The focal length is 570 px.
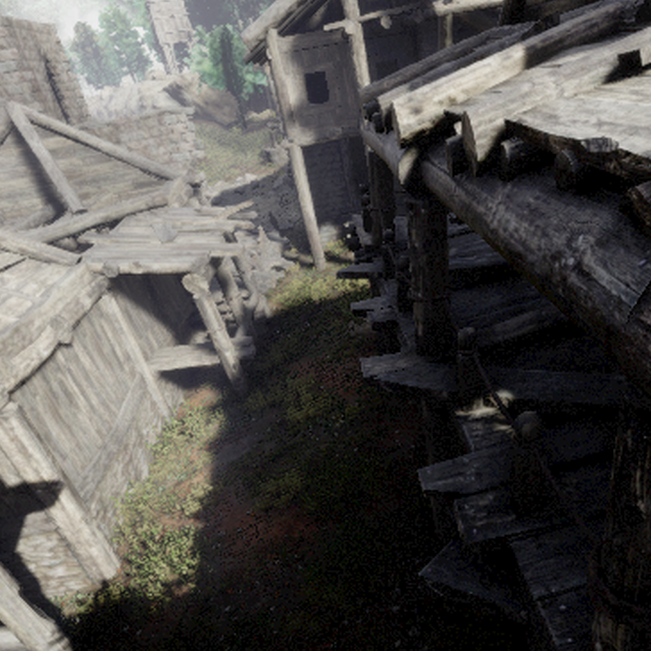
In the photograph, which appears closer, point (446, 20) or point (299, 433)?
point (299, 433)

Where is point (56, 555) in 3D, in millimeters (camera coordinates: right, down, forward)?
(-4830, 4295, 11185)

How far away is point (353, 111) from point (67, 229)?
9700 millimetres

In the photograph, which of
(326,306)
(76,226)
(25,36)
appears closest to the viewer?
(76,226)

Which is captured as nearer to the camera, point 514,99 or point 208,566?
point 514,99

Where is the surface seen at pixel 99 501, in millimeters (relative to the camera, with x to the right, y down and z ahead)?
(-4358, 3563, 11999)

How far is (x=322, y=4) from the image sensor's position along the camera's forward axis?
2119 centimetres

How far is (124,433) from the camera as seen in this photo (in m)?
13.5

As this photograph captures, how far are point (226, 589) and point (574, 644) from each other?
7306mm

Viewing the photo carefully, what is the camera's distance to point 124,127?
1194 inches

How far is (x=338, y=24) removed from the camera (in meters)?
17.0

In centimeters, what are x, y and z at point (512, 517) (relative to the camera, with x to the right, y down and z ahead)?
(139, 143, 396)

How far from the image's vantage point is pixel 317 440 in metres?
12.1

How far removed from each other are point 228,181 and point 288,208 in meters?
8.84

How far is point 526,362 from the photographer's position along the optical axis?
5925 millimetres

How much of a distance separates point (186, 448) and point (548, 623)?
1234cm

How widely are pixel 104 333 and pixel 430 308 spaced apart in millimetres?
10037

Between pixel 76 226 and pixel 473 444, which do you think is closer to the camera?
pixel 473 444

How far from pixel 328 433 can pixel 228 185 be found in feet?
81.8

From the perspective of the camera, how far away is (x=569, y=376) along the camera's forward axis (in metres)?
5.13

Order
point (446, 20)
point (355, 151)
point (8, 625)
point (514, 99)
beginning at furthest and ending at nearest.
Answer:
point (355, 151) > point (446, 20) > point (8, 625) > point (514, 99)

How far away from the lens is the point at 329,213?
23721mm

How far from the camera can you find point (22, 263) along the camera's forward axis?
1368 centimetres
